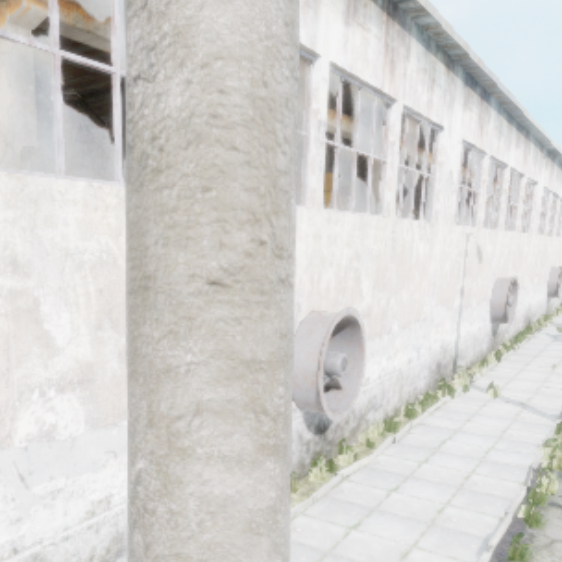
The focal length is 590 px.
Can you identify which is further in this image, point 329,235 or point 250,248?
point 329,235

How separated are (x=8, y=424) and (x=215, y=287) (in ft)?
17.8

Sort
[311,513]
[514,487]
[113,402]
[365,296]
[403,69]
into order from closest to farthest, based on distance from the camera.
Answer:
[113,402] < [311,513] < [514,487] < [365,296] < [403,69]

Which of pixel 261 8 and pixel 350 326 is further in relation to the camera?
pixel 350 326

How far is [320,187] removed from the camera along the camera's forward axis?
1187 centimetres

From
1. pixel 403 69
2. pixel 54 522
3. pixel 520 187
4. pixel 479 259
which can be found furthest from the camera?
pixel 520 187

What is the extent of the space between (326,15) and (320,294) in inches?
195

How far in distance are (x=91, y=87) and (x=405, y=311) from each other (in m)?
13.2

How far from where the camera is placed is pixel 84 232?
21.6ft

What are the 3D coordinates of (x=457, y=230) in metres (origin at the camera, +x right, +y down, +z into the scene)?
(5.59, -1.47, 21.01)

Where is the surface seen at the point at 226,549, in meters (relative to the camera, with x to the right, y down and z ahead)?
(-0.12, 0.59, 1.23)

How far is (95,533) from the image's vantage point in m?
6.77

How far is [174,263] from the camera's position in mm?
1203

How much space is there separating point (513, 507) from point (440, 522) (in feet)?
4.78

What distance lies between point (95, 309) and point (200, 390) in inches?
232

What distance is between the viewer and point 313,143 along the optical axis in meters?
11.7

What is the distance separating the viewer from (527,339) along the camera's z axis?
3246 cm

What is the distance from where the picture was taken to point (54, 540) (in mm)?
6196

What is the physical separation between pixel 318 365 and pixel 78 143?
923 inches

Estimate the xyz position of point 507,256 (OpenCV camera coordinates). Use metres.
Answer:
(9.97, -0.84, 29.17)

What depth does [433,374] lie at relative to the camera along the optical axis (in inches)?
789

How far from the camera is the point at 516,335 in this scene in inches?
1265

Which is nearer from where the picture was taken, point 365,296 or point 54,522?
point 54,522
